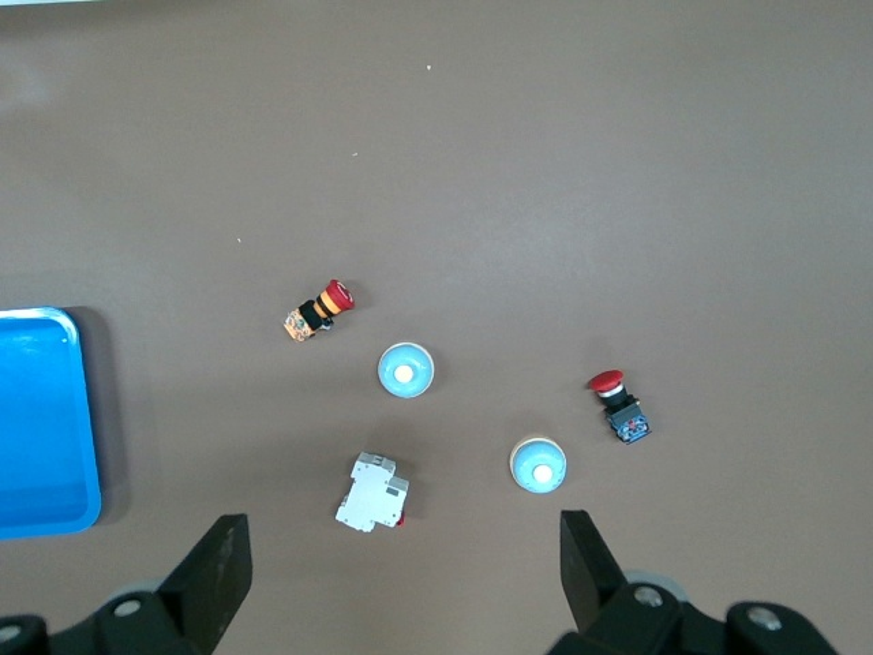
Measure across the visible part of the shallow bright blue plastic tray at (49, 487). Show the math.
Physical span ~ 26.1 cm
Opposite edges: (50, 309), (50, 534)
Apparent span = 534 - 309 = 225 px
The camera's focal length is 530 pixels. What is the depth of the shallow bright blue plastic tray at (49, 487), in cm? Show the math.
Depth = focal length * physical span / apparent span = 530 * 26.1 / 225 = 61.5 cm
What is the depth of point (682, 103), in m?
0.589
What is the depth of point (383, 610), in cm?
63.6
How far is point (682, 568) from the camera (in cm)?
62.3
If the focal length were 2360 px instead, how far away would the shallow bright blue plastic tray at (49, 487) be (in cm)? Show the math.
Depth = focal length * physical span / apparent span = 2360 * 26.1 / 225 = 273.8 cm
